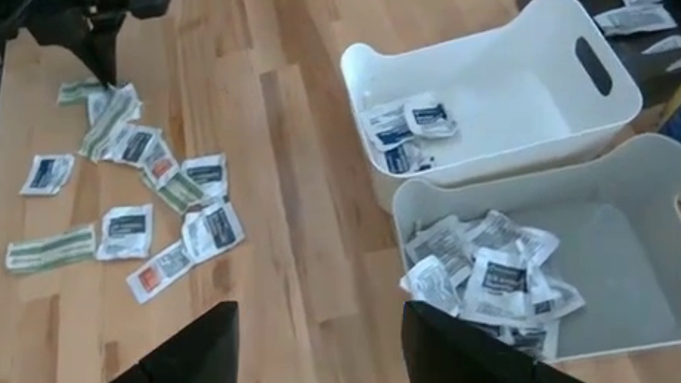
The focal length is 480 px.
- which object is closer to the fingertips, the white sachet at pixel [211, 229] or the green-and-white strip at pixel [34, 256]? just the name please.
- the white sachet
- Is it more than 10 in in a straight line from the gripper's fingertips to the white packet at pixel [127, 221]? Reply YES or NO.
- YES
